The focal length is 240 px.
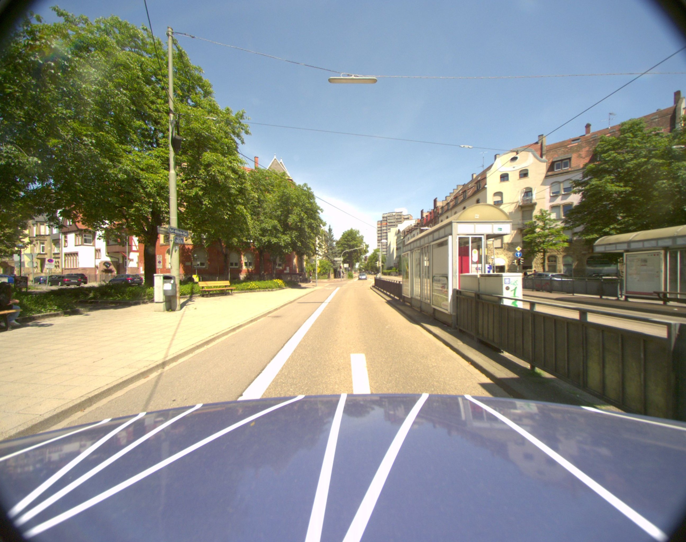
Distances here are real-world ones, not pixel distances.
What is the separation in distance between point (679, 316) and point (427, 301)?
7.84 m

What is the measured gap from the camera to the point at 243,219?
17.4m

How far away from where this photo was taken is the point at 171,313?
853cm

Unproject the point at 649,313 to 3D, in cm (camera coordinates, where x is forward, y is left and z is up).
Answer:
(819, -1039, -135)

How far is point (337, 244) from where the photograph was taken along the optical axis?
63.5 meters

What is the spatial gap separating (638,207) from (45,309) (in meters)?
33.7

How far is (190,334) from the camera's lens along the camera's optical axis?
630 cm

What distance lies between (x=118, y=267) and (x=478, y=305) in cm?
5668

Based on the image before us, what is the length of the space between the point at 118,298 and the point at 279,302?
711cm

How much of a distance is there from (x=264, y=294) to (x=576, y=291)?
18.1 m

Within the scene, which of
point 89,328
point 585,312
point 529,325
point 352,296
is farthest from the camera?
point 352,296

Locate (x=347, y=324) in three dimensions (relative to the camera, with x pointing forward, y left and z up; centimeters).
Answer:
(756, -11, -159)

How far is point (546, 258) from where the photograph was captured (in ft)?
114

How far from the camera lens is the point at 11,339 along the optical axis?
5309 millimetres

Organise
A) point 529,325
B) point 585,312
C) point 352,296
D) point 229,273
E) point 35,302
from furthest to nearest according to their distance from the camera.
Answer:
point 229,273
point 352,296
point 585,312
point 35,302
point 529,325

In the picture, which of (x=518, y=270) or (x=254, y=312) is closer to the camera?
(x=254, y=312)

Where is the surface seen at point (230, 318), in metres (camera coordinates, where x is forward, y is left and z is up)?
(8.28, 3.92, -1.55)

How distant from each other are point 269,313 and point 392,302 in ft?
19.5

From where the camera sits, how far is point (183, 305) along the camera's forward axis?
10705 mm

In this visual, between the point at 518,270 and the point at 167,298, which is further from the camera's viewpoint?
the point at 518,270

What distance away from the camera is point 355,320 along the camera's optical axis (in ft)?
27.0

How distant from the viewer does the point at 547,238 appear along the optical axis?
104ft
